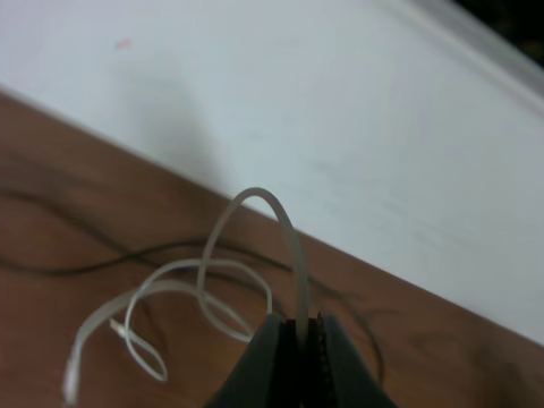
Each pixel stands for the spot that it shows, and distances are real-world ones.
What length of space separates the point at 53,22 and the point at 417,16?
401 millimetres

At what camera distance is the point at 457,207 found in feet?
1.632

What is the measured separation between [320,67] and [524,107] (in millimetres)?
224

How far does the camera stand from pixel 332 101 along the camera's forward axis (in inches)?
16.72

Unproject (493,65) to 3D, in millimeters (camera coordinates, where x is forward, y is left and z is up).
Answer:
(350, -222, 140)

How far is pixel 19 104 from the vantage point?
0.527 metres

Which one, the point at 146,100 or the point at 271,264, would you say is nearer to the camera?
the point at 146,100

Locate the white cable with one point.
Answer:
[258, 194]

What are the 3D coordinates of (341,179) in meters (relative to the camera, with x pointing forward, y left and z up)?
(0.510, -0.098, 0.034)

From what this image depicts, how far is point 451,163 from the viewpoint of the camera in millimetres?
447

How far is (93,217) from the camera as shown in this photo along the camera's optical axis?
0.484 metres

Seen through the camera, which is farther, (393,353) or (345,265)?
(345,265)

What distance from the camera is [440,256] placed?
22.91 inches

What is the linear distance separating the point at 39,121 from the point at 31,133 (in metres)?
0.022

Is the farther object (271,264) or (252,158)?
(271,264)

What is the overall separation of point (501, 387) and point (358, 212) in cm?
41.9

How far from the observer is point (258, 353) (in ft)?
0.235

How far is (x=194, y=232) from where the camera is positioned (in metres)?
0.531
